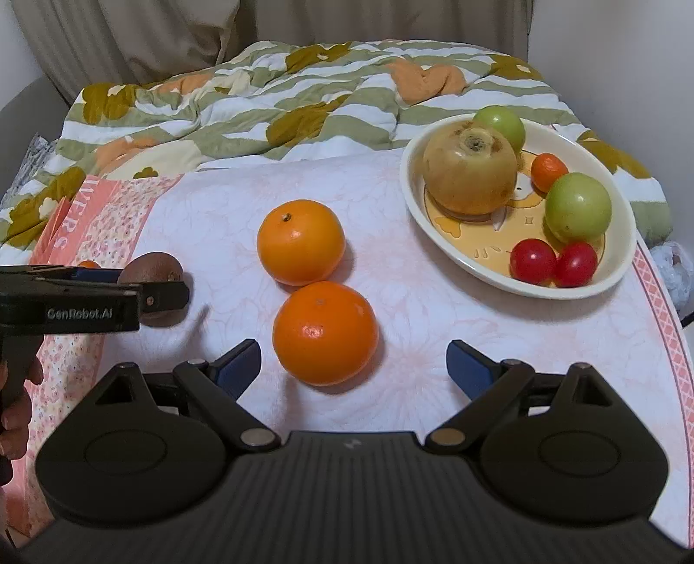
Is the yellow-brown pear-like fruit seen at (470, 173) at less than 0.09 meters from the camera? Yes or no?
no
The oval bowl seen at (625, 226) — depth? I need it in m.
That's 0.187 meters.
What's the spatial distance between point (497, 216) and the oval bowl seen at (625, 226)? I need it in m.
0.114 meters or so.
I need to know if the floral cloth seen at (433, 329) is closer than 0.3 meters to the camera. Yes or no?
yes
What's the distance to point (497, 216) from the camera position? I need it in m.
Close to 0.234 meters.
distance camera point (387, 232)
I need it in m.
0.242 meters.
